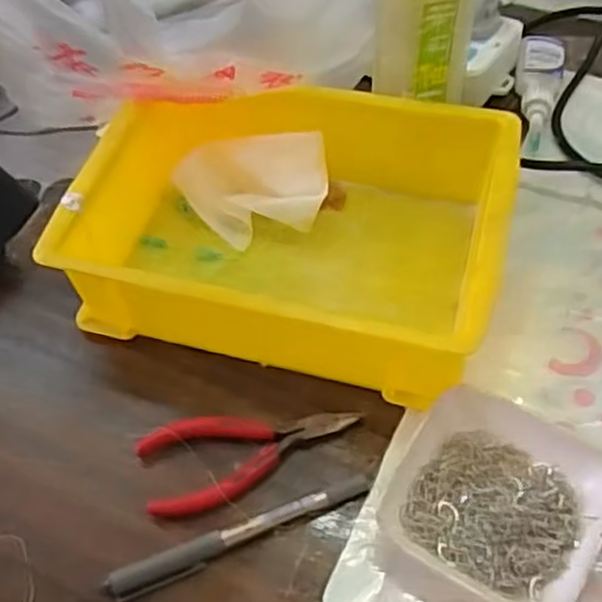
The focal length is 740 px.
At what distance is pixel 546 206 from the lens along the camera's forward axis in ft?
1.62

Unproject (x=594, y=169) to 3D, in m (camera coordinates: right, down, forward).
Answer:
(0.198, -0.089, 0.505)

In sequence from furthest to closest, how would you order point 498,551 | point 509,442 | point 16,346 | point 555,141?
1. point 555,141
2. point 16,346
3. point 509,442
4. point 498,551

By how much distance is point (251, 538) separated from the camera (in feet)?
1.20

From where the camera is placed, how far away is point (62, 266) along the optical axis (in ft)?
1.32

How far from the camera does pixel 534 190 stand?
0.50 metres

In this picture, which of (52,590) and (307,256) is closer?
(52,590)

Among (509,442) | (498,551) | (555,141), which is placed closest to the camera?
(498,551)

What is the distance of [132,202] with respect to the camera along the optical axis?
0.47 m

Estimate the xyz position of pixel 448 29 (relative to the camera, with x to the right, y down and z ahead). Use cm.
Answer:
(8.5, -15.7, 43.0)

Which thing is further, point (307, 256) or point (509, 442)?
point (307, 256)

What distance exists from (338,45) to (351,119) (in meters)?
0.05

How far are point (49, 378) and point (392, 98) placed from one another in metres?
0.27

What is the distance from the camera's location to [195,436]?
15.78 inches

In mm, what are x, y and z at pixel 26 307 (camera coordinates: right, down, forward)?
(-175, 4, 471)

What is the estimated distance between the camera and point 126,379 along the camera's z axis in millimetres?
435

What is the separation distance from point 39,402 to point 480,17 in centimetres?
40.4

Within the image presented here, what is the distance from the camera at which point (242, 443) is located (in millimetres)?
398

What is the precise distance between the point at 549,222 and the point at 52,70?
1.081ft

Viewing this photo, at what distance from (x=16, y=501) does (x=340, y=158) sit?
0.29 m

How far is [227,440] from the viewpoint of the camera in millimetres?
399

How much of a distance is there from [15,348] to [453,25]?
0.32 m
